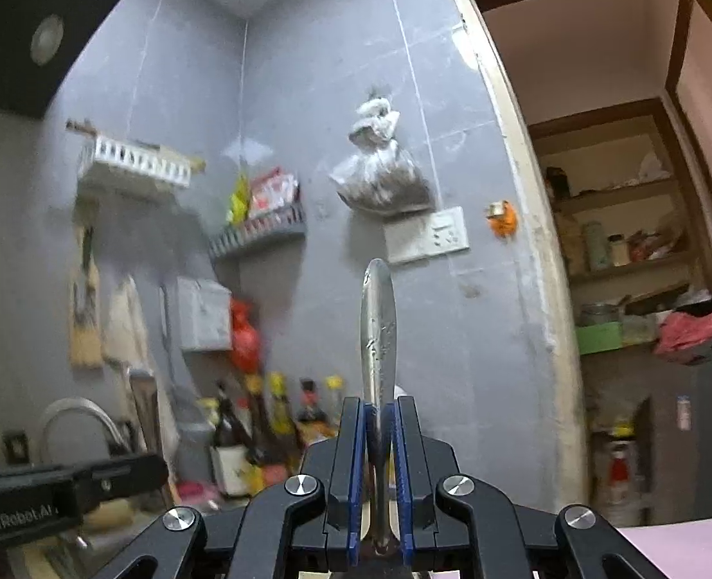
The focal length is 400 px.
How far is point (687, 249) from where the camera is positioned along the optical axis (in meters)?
1.438

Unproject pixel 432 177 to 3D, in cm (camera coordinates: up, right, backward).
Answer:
(23.7, 16.0, -80.1)

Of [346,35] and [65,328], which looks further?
[346,35]

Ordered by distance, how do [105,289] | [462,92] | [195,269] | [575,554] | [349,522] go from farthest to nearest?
[195,269] > [462,92] > [105,289] > [349,522] > [575,554]

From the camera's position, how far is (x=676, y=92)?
1256mm

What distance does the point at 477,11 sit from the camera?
2.622 ft

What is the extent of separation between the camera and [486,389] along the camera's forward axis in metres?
0.703

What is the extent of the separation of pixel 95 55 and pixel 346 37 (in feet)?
2.306

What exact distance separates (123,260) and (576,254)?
191.2 centimetres

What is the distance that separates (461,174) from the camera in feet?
2.520

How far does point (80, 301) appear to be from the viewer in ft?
2.153

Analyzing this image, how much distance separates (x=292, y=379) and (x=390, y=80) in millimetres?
780

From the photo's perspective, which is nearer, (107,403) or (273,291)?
(107,403)

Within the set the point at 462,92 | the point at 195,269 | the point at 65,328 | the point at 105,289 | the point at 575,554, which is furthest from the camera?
the point at 195,269

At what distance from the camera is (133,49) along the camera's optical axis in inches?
32.81

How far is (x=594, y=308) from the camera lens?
5.396 feet

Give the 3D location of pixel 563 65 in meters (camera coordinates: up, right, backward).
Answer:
(1.235, 1.103, -1.675)

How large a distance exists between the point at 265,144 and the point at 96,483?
110.6 centimetres

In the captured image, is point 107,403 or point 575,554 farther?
point 107,403

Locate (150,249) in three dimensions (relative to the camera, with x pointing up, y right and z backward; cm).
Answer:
(9.7, -48.4, -83.8)

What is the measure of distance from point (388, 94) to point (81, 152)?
0.738 m

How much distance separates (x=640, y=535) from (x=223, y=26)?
68.36 inches

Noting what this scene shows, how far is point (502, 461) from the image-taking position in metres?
0.668
